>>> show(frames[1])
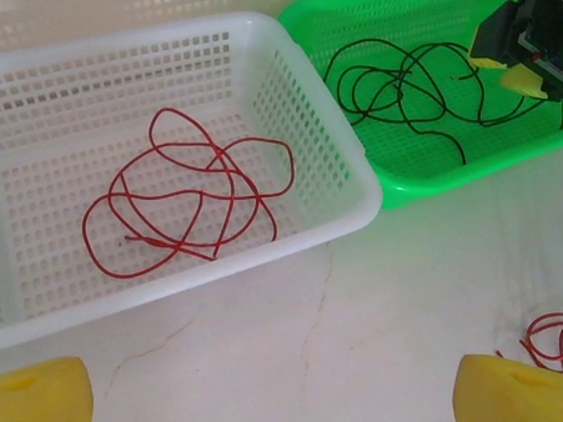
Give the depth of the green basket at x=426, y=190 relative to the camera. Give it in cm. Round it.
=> About 42 cm.
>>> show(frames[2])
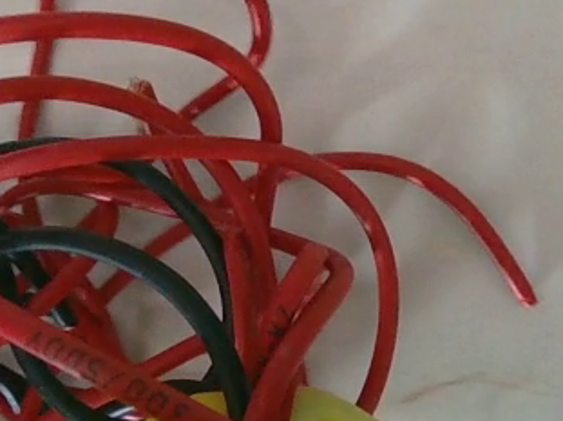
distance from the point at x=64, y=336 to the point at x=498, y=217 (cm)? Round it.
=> 8 cm or so.
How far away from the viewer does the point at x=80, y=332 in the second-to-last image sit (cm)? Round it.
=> Its depth is about 41 cm.
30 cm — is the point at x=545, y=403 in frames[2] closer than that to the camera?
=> Yes
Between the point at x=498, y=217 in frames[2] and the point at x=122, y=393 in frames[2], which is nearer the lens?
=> The point at x=122, y=393 in frames[2] is closer to the camera.
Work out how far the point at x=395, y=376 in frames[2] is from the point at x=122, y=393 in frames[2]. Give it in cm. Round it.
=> Just about 7 cm.
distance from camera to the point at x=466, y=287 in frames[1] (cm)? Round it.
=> About 49 cm.
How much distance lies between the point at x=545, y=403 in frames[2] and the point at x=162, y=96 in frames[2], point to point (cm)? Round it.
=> approx 9 cm
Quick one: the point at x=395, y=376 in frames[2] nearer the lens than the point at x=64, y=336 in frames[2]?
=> No
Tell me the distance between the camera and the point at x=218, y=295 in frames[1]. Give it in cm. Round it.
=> That's 45 cm.
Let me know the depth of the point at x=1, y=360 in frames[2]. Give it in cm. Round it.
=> It's about 13 cm away.
